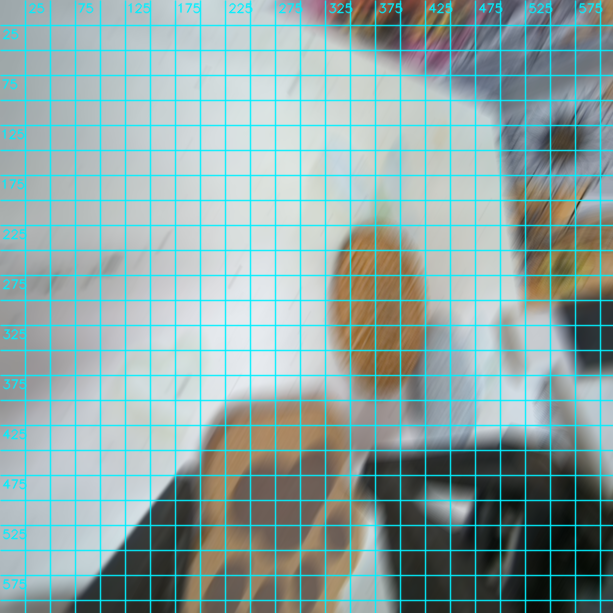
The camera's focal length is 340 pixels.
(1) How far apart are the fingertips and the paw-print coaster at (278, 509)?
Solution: Around 8.1 cm, I'd say.
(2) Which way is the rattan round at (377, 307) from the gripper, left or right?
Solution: It's right for the rattan round at (377, 307).
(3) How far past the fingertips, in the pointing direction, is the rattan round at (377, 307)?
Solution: About 14.4 cm.
